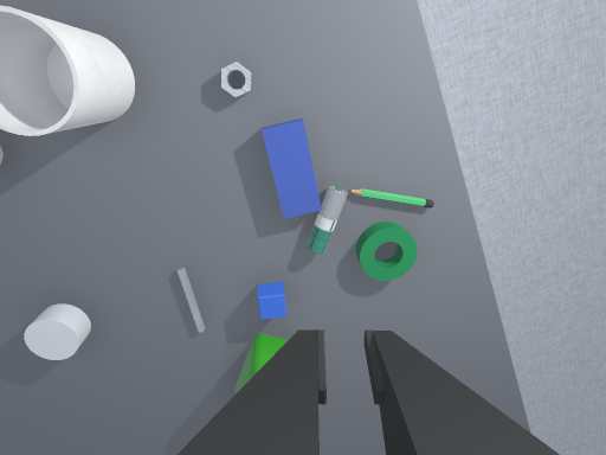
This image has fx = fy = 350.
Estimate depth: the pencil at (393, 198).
Approximately 36.9 centimetres
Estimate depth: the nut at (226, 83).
Approximately 30.9 centimetres
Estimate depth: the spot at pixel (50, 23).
Approximately 22.0 centimetres
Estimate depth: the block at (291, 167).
Approximately 33.5 centimetres
